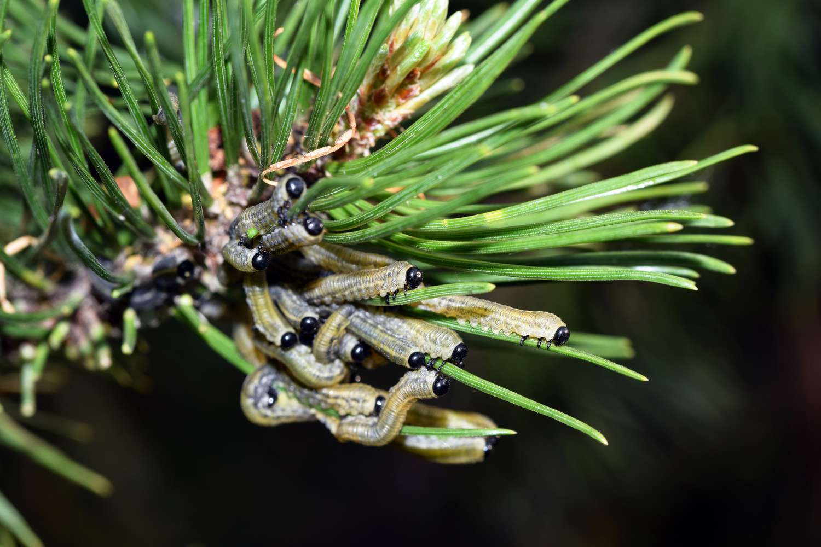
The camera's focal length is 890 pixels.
Measured from the camera, the larva clinging to needle seen at (500, 317) is 10 cm away.
In camera coordinates, the surface at (431, 233) has a depth of 11 cm.
Along the camera's viewing axis, the surface at (199, 272) is 12 cm out.
